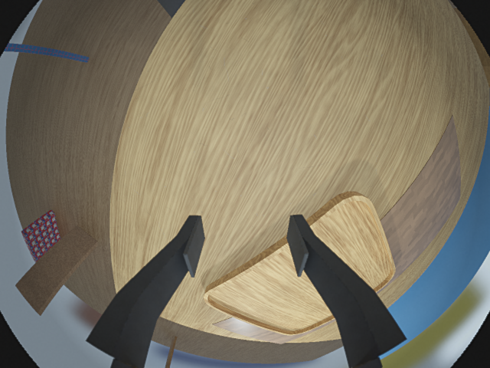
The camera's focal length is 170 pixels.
Operator: Estimate the sideways and vertical offset of the tray near (293, 296) from the gripper's line of sight. Reply in plain English.
Robot: 2.9 inches to the right and 6.4 inches down.
Operator: Specify the displacement of the fingertips to pixel (216, 300), resolved along the gripper's left-right, up-down and forward-back axes. Reply in plain English.
Robot: Move 1.8 inches to the left, 6.8 inches down and 1.2 inches forward.
Operator: Sideways, where's pixel (356, 225) compared to the fingertips? Reply in plain English.
Robot: Maybe 5.2 inches to the right.
Operator: To aim at pixel (248, 291), where should the TCP go, across and up or down? Reply in plain English.
Robot: 0.2 inches to the right and 5.6 inches down.
Operator: I want to point straight at pixel (356, 225). In my camera view, up or down? Reply in plain English.
Robot: The gripper should go down.
